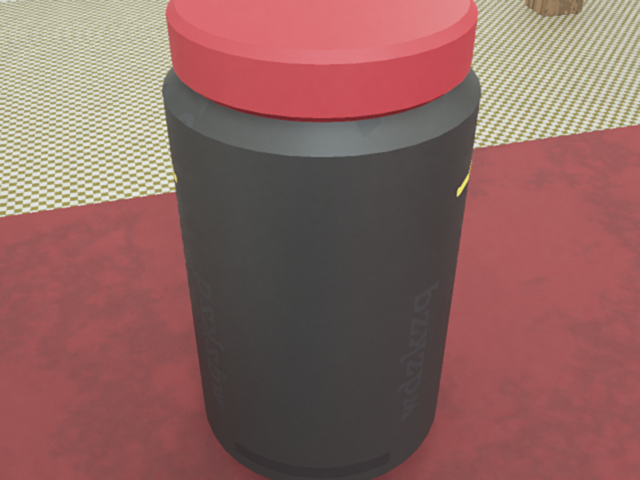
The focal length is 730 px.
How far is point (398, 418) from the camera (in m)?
0.200
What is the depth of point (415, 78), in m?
0.143
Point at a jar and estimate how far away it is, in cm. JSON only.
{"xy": [321, 219], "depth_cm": 15.2}
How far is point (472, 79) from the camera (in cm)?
16.8
